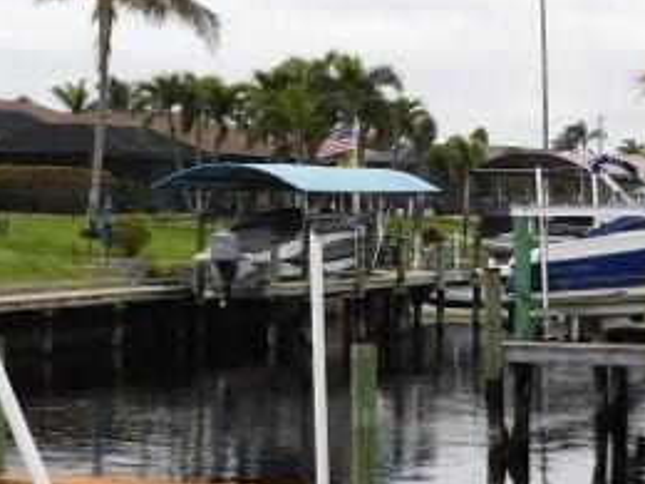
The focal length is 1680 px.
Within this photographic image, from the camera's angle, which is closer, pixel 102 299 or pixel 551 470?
pixel 551 470

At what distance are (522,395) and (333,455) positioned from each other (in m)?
3.65

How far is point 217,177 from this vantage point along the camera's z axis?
128ft

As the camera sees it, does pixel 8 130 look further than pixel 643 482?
Yes

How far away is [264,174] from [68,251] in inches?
505

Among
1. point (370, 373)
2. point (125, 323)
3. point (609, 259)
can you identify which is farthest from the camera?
point (125, 323)

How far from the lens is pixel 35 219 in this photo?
58735 mm

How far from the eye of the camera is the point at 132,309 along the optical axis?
132ft

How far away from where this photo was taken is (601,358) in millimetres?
22568

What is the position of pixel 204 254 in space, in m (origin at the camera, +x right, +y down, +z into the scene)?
(-2.77, 0.29, 39.99)

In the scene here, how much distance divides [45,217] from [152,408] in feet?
99.0

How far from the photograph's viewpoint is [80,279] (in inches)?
1701

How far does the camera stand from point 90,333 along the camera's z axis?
3927 centimetres

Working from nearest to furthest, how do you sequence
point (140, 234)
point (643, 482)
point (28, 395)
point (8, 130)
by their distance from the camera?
1. point (643, 482)
2. point (28, 395)
3. point (140, 234)
4. point (8, 130)

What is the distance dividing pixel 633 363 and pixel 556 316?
589 centimetres

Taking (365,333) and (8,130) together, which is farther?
(8,130)

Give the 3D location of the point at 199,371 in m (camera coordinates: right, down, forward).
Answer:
(-2.79, 2.94, 38.80)

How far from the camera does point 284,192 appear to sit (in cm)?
4116

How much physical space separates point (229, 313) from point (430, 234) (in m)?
16.6

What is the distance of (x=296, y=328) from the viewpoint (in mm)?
42826

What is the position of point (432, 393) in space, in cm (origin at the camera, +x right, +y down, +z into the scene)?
(225, 308, 3428)

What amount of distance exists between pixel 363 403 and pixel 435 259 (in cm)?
3150

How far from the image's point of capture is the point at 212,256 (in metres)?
39.2
